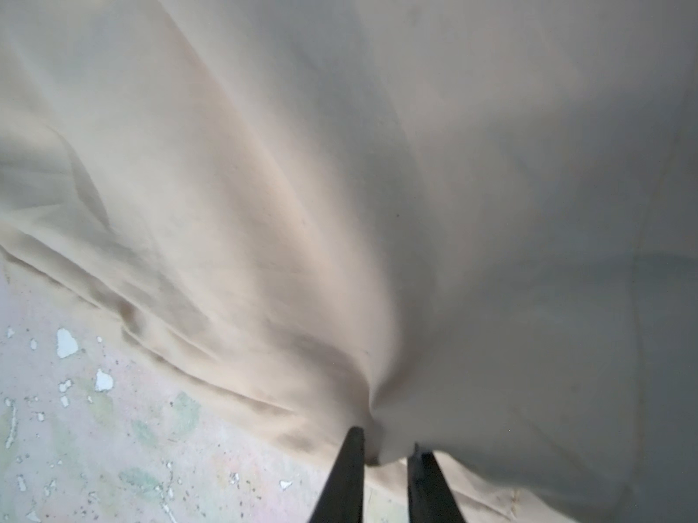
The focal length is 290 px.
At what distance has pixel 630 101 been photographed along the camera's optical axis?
85mm

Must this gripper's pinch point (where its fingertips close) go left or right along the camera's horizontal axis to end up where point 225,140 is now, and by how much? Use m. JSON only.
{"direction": "left", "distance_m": 0.058}

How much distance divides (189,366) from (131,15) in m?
0.15

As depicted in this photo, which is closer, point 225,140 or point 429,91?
point 429,91

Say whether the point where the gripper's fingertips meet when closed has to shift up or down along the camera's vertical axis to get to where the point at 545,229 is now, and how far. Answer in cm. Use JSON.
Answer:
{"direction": "up", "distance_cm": 6.4}

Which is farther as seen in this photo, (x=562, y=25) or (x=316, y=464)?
(x=316, y=464)

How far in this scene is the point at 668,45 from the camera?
8.0 cm

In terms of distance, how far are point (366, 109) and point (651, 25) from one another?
8.9 centimetres

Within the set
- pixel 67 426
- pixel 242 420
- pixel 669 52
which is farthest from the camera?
pixel 67 426

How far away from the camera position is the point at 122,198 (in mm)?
154

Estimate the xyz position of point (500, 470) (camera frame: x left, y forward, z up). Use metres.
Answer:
(-0.058, 0.105, -0.075)

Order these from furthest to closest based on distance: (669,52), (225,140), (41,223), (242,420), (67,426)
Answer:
1. (67,426)
2. (41,223)
3. (242,420)
4. (225,140)
5. (669,52)

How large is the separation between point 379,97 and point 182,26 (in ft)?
0.28

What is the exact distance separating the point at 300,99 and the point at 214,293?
8.7 centimetres

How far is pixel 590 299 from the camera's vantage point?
0.09m

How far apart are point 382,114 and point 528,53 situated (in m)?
0.05

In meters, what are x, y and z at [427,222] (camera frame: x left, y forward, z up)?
(-0.030, 0.107, 0.013)

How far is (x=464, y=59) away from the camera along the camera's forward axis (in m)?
0.10

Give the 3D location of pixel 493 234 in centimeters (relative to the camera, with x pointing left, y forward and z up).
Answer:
(-5.2, 10.0, 0.9)

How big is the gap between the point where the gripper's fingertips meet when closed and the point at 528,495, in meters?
0.07

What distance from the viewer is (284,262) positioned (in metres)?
0.12

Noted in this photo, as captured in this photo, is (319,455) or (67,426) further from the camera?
(67,426)

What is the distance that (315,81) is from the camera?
0.11 m

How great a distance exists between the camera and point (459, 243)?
0.344ft

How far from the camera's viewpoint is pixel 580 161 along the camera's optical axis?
0.296 ft

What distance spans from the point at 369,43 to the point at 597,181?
8.9 cm

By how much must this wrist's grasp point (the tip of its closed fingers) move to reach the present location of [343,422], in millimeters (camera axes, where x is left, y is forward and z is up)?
(11, 38, -14)
